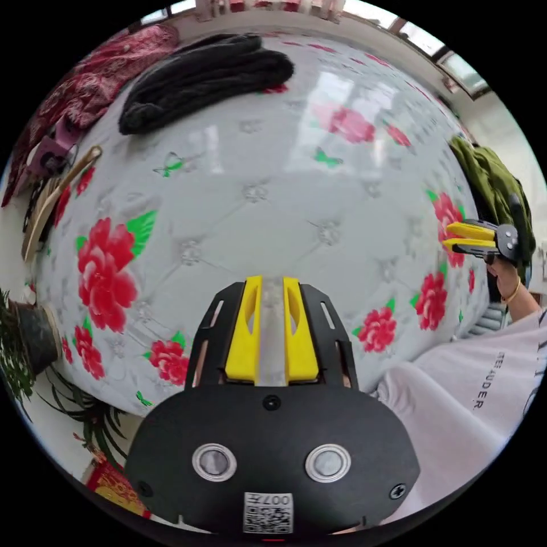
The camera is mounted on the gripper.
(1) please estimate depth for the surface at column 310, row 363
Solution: 65 millimeters
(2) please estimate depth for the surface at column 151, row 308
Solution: 123 millimeters
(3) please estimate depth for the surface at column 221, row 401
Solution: 44 millimeters
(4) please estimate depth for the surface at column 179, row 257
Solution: 129 millimeters
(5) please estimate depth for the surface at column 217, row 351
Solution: 67 millimeters
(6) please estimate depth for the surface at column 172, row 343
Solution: 125 millimeters
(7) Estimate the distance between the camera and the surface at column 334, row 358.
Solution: 66 millimeters
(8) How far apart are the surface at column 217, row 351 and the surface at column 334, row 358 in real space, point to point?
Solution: 54 millimeters
